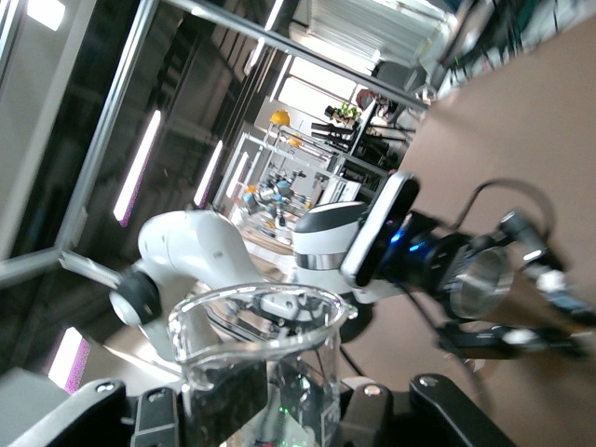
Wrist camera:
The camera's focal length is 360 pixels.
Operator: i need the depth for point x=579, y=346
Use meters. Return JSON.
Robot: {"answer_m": 0.341}
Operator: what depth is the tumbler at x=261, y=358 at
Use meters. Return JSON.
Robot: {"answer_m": 0.097}
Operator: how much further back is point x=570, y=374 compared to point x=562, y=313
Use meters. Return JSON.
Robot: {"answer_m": 0.085}
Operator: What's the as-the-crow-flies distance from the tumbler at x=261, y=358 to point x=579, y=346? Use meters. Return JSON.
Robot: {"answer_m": 0.378}
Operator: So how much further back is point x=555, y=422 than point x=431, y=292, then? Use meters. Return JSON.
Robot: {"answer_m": 0.050}
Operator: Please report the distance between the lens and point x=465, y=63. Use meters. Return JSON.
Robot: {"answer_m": 1.117}
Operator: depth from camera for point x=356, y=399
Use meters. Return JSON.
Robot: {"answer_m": 0.108}
